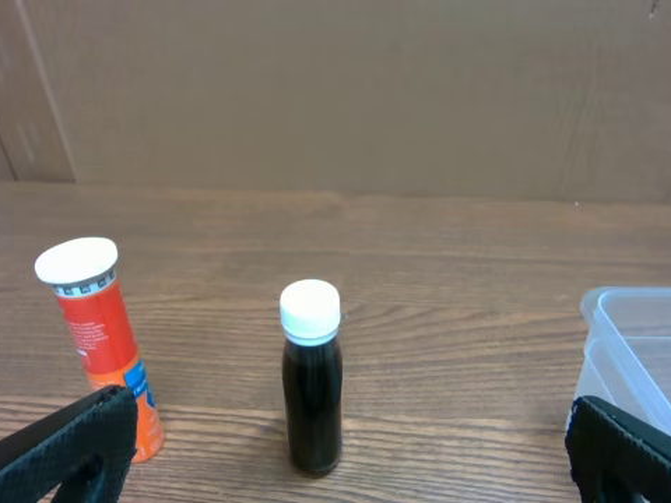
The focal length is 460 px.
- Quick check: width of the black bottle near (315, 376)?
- 29 mm
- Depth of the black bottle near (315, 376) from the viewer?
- 220 mm
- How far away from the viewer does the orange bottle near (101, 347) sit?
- 219 mm
